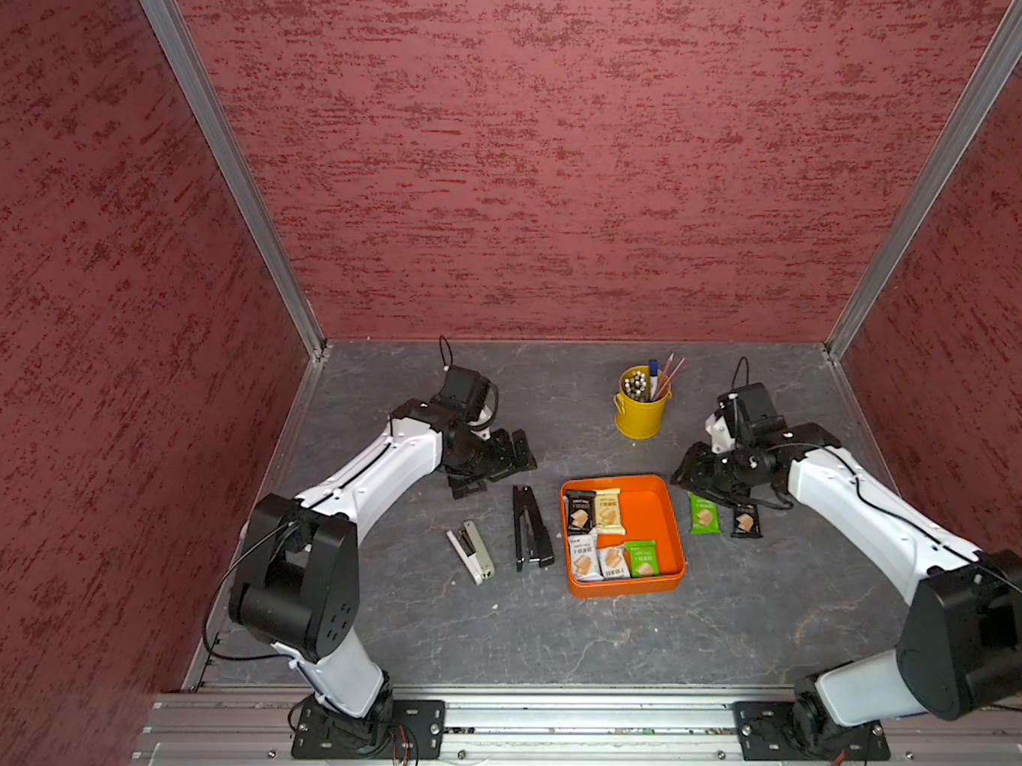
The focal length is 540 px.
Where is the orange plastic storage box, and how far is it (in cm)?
(622, 532), 94.0 cm
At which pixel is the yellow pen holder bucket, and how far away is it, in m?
(637, 420), 1.041 m
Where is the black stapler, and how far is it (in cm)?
(533, 543), 91.3 cm
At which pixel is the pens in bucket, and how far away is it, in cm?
(650, 386), 104.5 cm
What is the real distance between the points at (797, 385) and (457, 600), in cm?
81.9
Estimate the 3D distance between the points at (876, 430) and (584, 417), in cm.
61.4
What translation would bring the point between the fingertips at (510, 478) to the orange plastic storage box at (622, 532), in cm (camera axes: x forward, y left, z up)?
4.4, -18.9, -9.9
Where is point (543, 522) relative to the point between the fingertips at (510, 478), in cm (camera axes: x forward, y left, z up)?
4.6, -5.4, -8.3
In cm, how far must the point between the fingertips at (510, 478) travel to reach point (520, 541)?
11.1
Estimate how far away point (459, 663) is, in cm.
81.7
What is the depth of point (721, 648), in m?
0.832
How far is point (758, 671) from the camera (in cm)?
81.3
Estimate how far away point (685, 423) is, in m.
1.108
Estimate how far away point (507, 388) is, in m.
1.171
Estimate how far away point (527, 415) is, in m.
1.125
